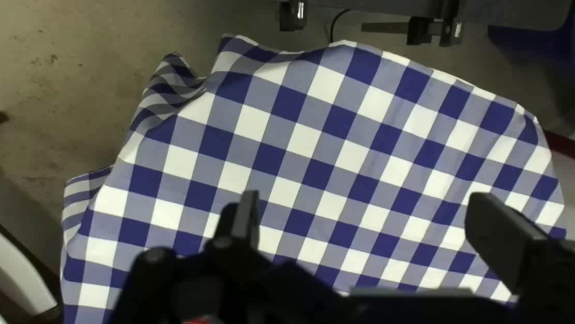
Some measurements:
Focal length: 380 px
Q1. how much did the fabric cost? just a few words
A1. can't tell from the photo

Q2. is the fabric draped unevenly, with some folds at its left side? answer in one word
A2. yes

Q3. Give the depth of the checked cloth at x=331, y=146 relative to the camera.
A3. The checked cloth at x=331, y=146 lies at roughly 59.6 cm from the camera.

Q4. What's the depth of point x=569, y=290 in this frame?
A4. The depth of point x=569, y=290 is 8.9 cm.

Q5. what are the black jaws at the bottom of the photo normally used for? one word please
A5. gripping

